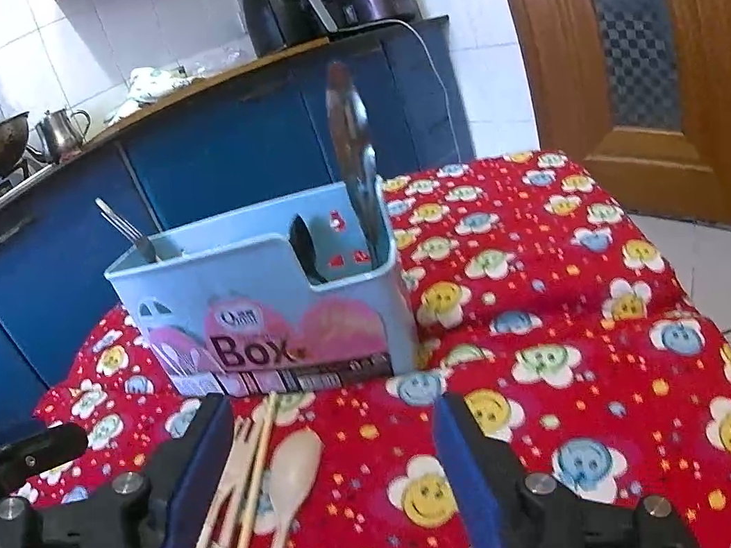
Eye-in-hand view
farther target (the beige spoon at <296, 457>, the box): the box
distance between the beige spoon at <296, 457> and the box at <227, 309>: 9.5 cm
the box measured width: 12.6 cm
